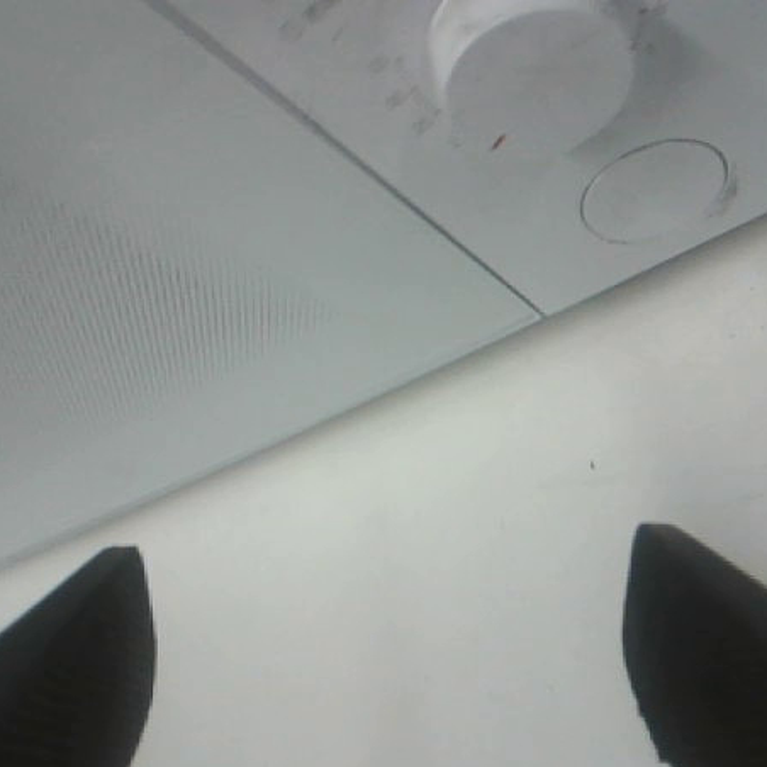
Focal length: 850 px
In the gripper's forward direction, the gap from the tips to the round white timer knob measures 63 mm.
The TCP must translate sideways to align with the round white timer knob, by 31 mm right.
